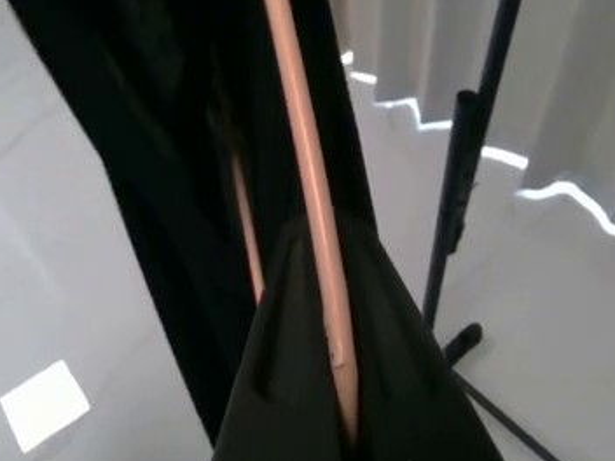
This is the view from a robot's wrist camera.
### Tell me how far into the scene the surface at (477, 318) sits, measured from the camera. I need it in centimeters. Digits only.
129.3

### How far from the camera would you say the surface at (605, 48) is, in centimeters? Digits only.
116.5

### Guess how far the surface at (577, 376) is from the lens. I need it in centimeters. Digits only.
119.3

